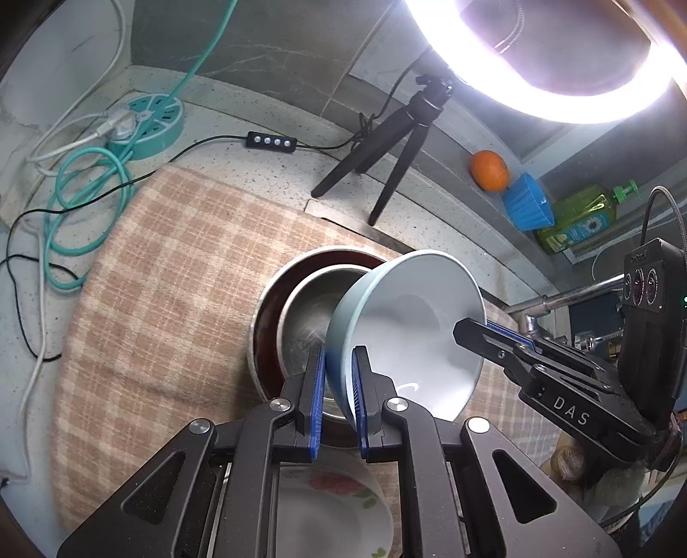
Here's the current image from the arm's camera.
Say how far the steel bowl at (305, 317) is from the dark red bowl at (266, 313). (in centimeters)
3.5 cm
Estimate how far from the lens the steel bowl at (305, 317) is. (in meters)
0.185 m
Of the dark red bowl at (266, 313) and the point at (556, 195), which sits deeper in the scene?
The point at (556, 195)
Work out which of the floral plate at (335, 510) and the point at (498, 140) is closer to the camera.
The floral plate at (335, 510)
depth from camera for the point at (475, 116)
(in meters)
0.360 m
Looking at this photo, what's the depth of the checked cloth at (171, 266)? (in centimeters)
19.8 cm
